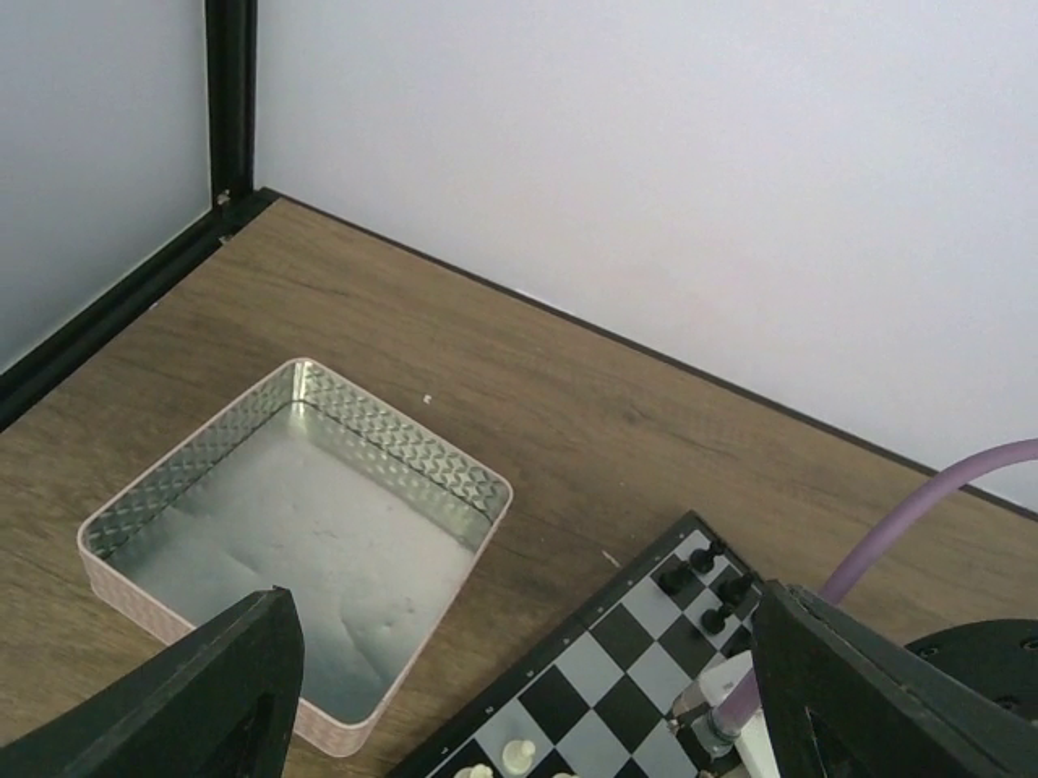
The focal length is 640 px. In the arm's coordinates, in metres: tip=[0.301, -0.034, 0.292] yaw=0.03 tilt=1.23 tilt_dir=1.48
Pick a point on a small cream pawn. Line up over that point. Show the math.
Small cream pawn: at (516, 752)
Where the gripper would land: below the image
Offset right in the image ≈ 0.077 m
Offset up in the image ≈ 0.054 m
Image right, in the arm's axes = (cos(yaw), sin(yaw)) = (cos(0.03), sin(0.03)) = (1.000, 0.030)
Image up, in the arm's axes = (-sin(yaw), cos(yaw)) = (-0.030, 1.000)
Move = offset right × image right + offset up × image up = 0.077 × (1.000, 0.030) + 0.054 × (-0.030, 1.000) = (0.075, 0.056) m
New position = tip + move = (0.301, -0.034) + (0.075, 0.056) = (0.376, 0.022) m
Distance to move = √(0.075² + 0.056²) = 0.094 m
Lined up already (within 0.02 m)? 0.094 ≥ 0.02, so no
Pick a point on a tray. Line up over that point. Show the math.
Tray: at (312, 490)
Where the gripper would land: below the image
Offset right in the image ≈ -0.056 m
Offset up in the image ≈ 0.202 m
Image right, in the arm's axes = (cos(yaw), sin(yaw)) = (cos(0.03), sin(0.03)) = (1.000, 0.030)
Image up, in the arm's axes = (-sin(yaw), cos(yaw)) = (-0.030, 1.000)
Move = offset right × image right + offset up × image up = -0.056 × (1.000, 0.030) + 0.202 × (-0.030, 1.000) = (-0.062, 0.200) m
New position = tip + move = (0.301, -0.034) + (-0.062, 0.200) = (0.239, 0.166) m
Distance to move = √((-0.062)² + 0.200²) = 0.209 m
Lined up already (within 0.02 m)? 0.209 ≥ 0.02, so no
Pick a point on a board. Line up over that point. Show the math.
Board: at (589, 696)
Where the gripper would land: below the image
Offset right in the image ≈ 0.123 m
Offset up in the image ≈ 0.089 m
Image right, in the arm's axes = (cos(yaw), sin(yaw)) = (cos(0.03), sin(0.03)) = (1.000, 0.030)
Image up, in the arm's axes = (-sin(yaw), cos(yaw)) = (-0.030, 1.000)
Move = offset right × image right + offset up × image up = 0.123 × (1.000, 0.030) + 0.089 × (-0.030, 1.000) = (0.120, 0.093) m
New position = tip + move = (0.301, -0.034) + (0.120, 0.093) = (0.421, 0.059) m
Distance to move = √(0.120² + 0.093²) = 0.152 m
Lined up already (within 0.02 m)? 0.152 ≥ 0.02, so no
